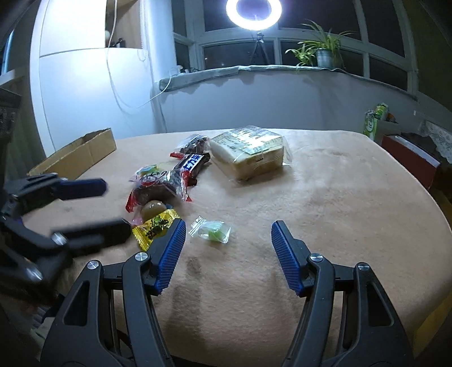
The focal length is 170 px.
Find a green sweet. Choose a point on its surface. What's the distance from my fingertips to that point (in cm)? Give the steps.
Where the fingertips would meet: pixel (228, 226), depth ≈ 12.9 cm
Green sweet: pixel (212, 234), depth ≈ 13.8 cm
Forward = object depth − fingertip depth = 13.8 − 12.9 = 0.9 cm
Right of the fingertips ≈ -1.3 cm
Down from the fingertips ≈ 0.9 cm
Straight-line distance = √(forward² + right² + down²) = √(0.9² + (-1.3)² + 0.9²) = 1.8 cm
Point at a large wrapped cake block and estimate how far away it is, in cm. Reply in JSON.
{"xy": [249, 153], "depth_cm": 21.7}
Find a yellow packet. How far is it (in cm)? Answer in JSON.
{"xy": [154, 227], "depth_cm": 14.2}
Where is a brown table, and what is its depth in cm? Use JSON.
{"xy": [324, 197], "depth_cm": 17.1}
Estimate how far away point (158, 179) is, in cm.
17.5
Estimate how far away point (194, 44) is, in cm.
120.6
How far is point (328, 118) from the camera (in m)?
0.713
